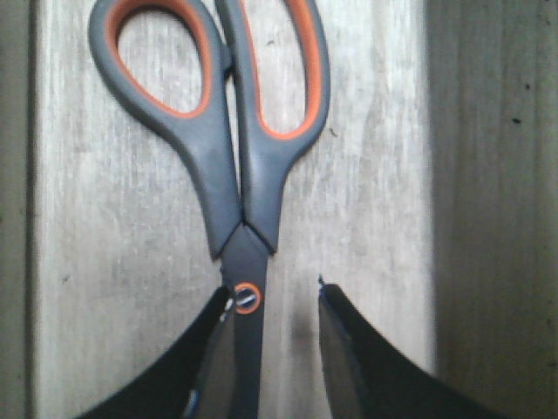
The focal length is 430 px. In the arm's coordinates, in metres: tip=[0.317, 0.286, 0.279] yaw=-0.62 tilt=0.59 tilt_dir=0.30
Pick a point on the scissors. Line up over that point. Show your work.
Scissors: pixel (245, 210)
Where the gripper would land: (249, 302)
Error right in the picture ~ -0.001 m
Error up in the picture ~ 0.031 m
Picture right, in the arm's axes = (cos(yaw), sin(yaw)) = (cos(-0.62), sin(-0.62)) = (0.814, -0.581)
Picture up, in the arm's axes = (-sin(yaw), cos(yaw)) = (0.581, 0.814)
Move = error right * picture right + error up * picture up = -0.001 * (0.814, -0.581) + 0.031 * (0.581, 0.814) = (0.017, 0.026) m
Target = tip + move = (0.317, 0.286) + (0.017, 0.026) = (0.334, 0.312) m
Distance to move = sqrt(0.017**2 + 0.026**2) = 0.031 m
Lined up before moving (within 0.02 m)? 0.031 >= 0.02, so no
